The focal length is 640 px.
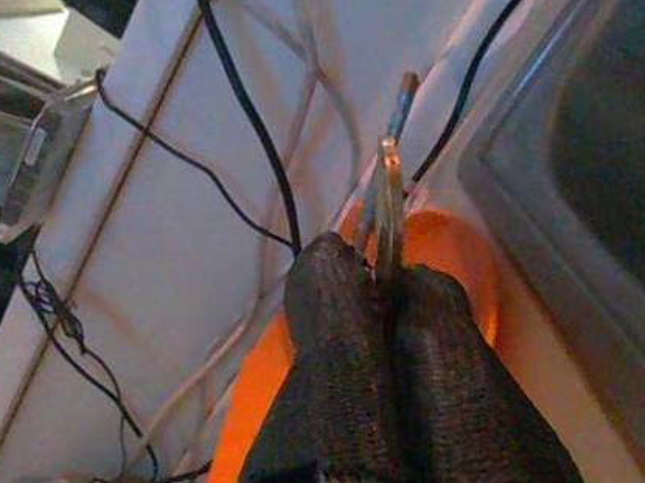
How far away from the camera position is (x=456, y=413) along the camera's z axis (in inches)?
2.51

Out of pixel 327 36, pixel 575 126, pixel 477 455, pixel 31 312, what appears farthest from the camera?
pixel 31 312

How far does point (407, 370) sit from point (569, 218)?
9.00 inches

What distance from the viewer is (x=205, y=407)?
0.567 metres

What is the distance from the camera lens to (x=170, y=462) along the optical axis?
23.25 inches

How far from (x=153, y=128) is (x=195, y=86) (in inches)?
1.80

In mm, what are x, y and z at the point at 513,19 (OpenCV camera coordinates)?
(130, -150, 427)

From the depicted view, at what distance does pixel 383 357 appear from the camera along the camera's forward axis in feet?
0.237

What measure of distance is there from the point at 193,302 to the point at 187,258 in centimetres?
4.1

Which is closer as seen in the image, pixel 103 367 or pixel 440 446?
pixel 440 446

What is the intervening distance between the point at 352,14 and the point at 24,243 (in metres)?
0.302

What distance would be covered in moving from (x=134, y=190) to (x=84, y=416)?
23.9cm

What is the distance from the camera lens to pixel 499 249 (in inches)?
12.23

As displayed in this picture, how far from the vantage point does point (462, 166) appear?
402 mm

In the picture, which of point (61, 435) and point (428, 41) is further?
point (61, 435)

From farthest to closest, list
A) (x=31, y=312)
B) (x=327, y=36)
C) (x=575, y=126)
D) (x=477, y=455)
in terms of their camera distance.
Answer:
(x=31, y=312)
(x=327, y=36)
(x=575, y=126)
(x=477, y=455)

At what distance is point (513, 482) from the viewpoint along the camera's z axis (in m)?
0.057

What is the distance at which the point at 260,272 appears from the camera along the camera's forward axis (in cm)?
50.6

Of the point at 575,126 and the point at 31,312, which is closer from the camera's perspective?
the point at 575,126

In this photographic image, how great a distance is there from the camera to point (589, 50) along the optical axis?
345mm

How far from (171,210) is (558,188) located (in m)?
0.297

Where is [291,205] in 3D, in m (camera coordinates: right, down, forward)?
(-0.021, -0.023, 0.435)

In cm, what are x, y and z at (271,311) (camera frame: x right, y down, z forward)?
(-4.2, 5.8, 51.2)
